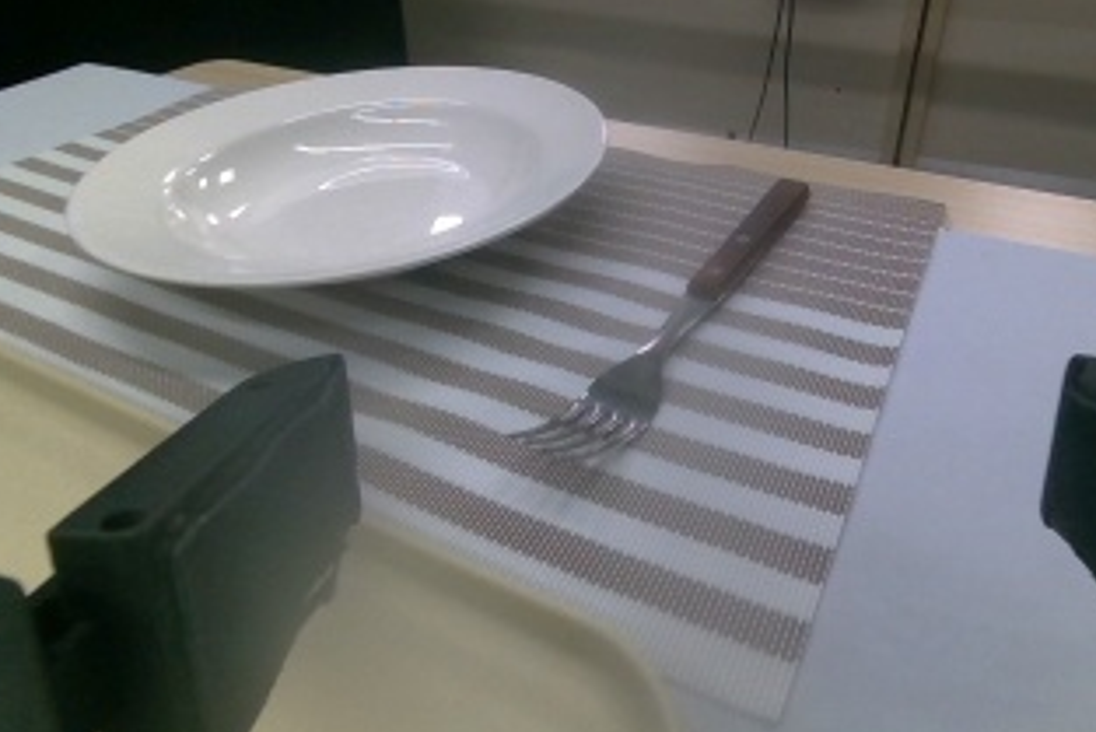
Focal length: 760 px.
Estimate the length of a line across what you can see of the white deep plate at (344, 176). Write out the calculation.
Real span ≈ 20.1 cm
Opposite edges: (67, 216), (604, 139)
Span in the image = √((604 − 67)² + (216 − 139)²) = 542 px
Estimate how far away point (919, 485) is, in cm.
20.6
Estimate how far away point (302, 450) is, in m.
0.076
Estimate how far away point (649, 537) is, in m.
0.194
